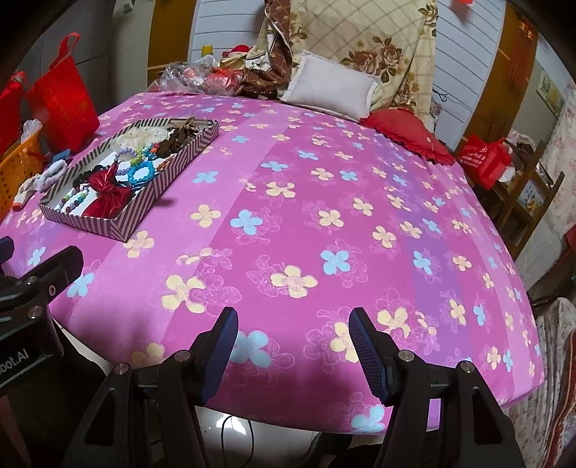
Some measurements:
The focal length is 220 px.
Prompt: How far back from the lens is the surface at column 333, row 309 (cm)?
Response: 21.2 cm

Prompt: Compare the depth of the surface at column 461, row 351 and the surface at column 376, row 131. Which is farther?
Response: the surface at column 376, row 131

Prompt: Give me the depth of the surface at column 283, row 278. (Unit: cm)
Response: 22.4 cm

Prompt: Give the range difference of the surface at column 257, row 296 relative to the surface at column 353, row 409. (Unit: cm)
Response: 5.4 cm

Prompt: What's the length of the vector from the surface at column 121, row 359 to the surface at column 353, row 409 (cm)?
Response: 20.7 cm

